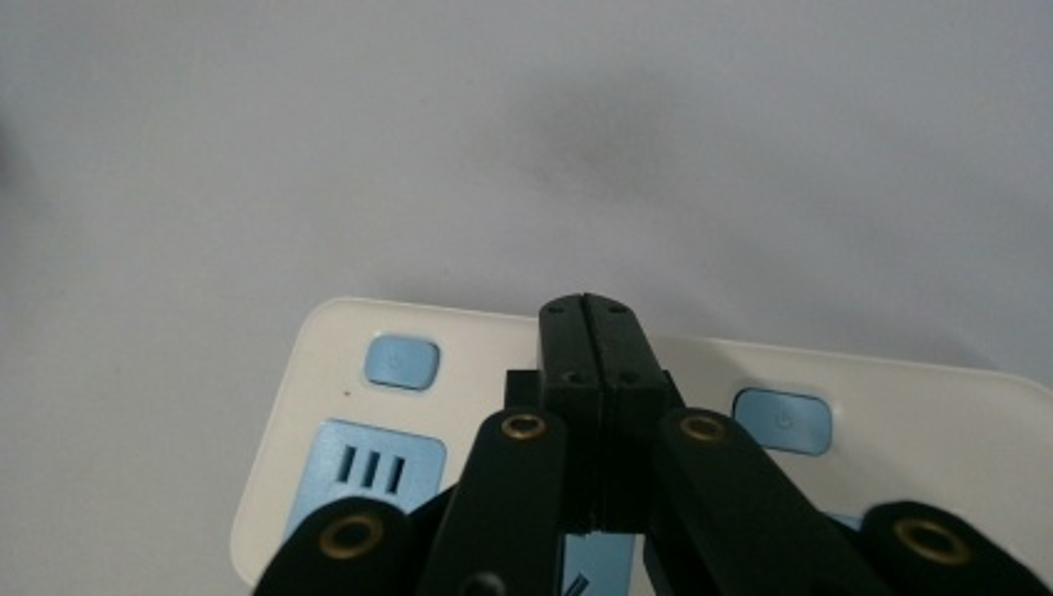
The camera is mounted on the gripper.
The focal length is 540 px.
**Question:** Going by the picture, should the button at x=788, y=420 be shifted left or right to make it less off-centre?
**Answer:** left

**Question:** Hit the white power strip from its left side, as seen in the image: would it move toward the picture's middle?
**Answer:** no

